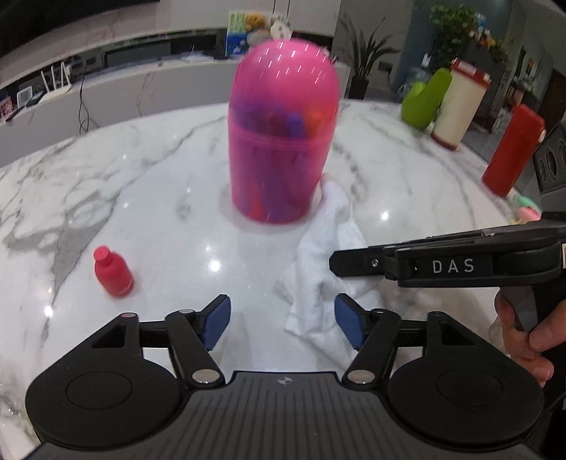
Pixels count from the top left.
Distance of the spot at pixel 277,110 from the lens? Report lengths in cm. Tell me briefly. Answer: The distance between the lens and the spot at pixel 277,110 is 16.0 cm.
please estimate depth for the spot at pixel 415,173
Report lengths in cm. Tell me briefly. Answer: The distance between the lens and the spot at pixel 415,173 is 35.2 cm.
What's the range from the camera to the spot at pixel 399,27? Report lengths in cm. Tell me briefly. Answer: Seen from the camera, the spot at pixel 399,27 lies at a depth of 149.3 cm.
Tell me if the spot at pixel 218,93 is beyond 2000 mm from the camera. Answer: No.
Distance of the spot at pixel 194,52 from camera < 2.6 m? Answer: Yes.
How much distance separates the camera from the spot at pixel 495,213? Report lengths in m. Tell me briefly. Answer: Measured from the camera, the spot at pixel 495,213 is 0.327 m away.
